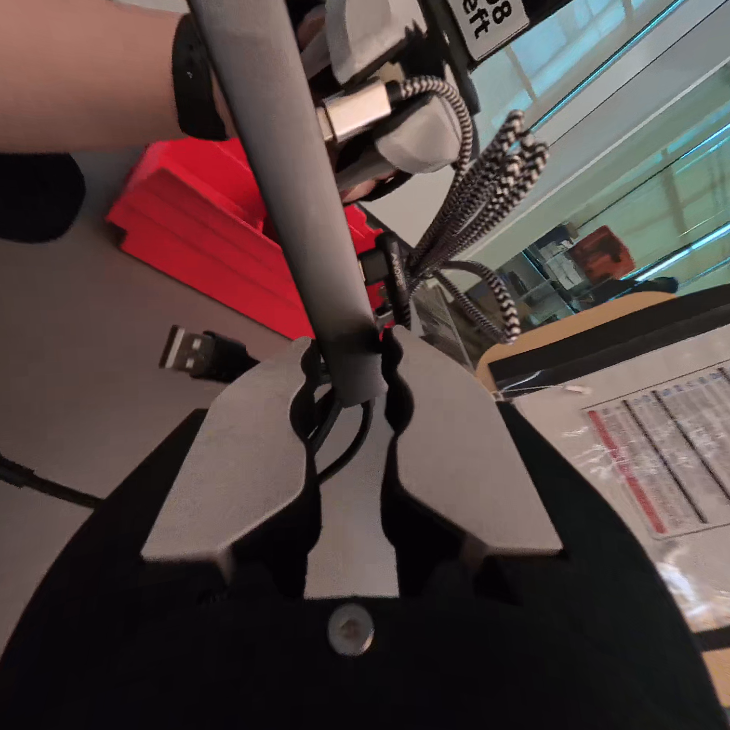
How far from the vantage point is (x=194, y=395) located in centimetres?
32.1

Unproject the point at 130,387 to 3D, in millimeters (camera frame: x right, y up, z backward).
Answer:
(-176, -17, -284)

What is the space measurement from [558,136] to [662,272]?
2.91 m

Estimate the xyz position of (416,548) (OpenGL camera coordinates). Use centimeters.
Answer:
(0.9, -3.4, -7.3)

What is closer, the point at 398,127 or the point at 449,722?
the point at 449,722

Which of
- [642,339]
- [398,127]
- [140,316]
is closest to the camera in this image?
[398,127]

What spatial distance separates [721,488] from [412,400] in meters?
0.39

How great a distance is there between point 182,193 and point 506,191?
27.1 cm

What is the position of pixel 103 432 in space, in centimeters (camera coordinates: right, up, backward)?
(-17.6, -4.5, -25.5)

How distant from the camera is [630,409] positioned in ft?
1.28

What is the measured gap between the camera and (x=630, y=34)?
2667mm

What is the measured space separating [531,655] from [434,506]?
26 millimetres

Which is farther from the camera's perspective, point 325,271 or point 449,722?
point 325,271

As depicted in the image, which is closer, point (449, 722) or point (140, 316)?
point (449, 722)

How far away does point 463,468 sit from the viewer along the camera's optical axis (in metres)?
0.08

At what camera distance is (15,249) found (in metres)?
0.27

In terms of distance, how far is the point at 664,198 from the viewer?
3946mm

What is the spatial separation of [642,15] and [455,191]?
379.9 centimetres

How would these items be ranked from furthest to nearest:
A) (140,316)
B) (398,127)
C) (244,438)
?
(140,316)
(398,127)
(244,438)

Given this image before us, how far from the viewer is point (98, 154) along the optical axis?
377mm

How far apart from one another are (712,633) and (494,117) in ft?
11.30

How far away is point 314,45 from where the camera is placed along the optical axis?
4.70 inches

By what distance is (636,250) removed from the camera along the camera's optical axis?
4.53 m
